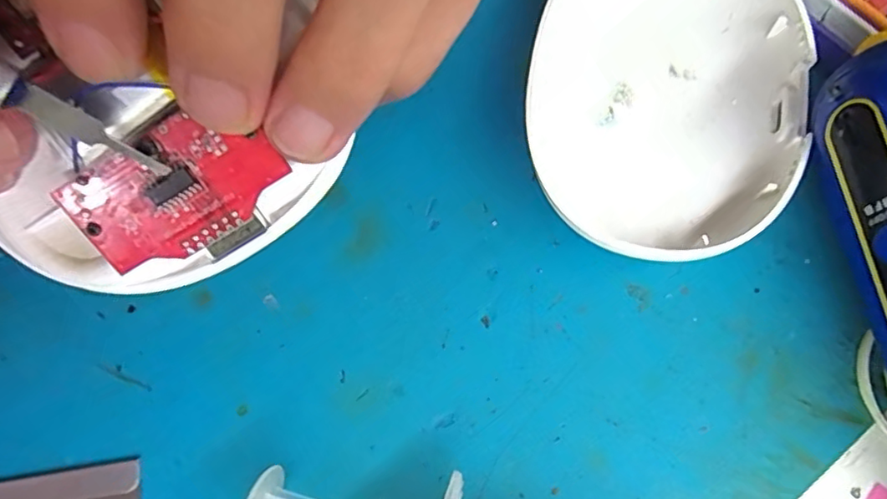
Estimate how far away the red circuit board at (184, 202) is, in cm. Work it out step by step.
Edge pixels: (101, 256), (262, 133)
Physical size ~ 4.1 cm
Apparent size = sqrt((262 - 101)**2 + (256 - 133)**2) = 203 px
Focal length ~ 570 px
Depth = focal length * physical size / apparent size = 570 * 4.1 / 203 = 11.5 cm
